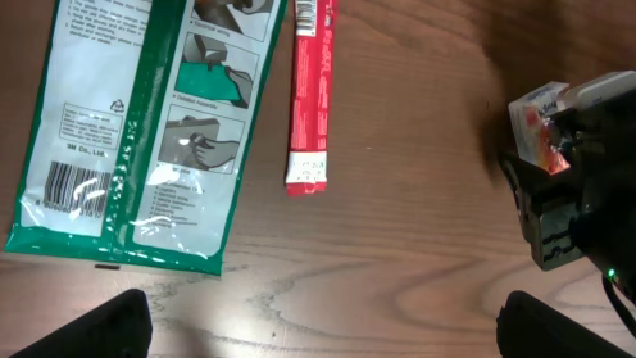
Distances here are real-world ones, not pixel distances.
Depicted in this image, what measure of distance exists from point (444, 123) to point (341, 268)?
0.15m

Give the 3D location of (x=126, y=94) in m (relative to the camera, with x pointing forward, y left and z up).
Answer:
(0.262, 0.121, 0.054)

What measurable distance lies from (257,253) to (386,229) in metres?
0.11

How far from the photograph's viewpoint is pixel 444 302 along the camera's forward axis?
39.6 centimetres

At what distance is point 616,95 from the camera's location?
0.783 ft

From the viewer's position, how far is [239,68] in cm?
27.9

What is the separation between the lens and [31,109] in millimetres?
262

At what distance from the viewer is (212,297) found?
0.33 metres

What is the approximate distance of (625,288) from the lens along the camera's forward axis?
238mm

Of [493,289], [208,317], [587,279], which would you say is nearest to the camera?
[208,317]

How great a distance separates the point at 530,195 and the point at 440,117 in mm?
99

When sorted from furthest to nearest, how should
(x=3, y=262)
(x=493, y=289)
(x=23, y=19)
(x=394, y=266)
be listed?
(x=493, y=289) → (x=394, y=266) → (x=3, y=262) → (x=23, y=19)

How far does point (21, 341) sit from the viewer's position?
294 mm

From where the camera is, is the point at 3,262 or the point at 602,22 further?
the point at 602,22

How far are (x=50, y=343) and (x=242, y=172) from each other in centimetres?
24.1

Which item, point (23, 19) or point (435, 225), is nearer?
point (23, 19)

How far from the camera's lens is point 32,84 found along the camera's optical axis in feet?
0.85

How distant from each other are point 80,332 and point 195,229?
229 mm

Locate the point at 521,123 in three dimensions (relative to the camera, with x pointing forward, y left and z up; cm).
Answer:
(35.8, -17.7, 4.8)

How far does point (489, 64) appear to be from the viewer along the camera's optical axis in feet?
1.15

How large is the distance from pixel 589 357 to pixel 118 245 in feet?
0.92

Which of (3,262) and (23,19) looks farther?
(3,262)

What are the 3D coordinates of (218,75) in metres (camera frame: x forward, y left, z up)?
(0.274, 0.066, 0.069)
